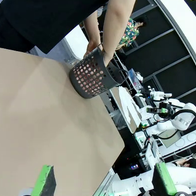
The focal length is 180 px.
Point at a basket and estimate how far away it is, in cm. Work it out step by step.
Pixel: (91, 76)
Edge pixels: (83, 59), (108, 89)
Size in pixels = √((108 − 83)² + (89 − 59)²) = 39 px
True size ≈ 19.7 cm
Depth = focal length × true size / size in pixels = 180 × 19.7 / 39 = 90.9 cm
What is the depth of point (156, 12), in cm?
406.6
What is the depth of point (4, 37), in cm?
59.5
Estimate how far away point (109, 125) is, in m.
1.101
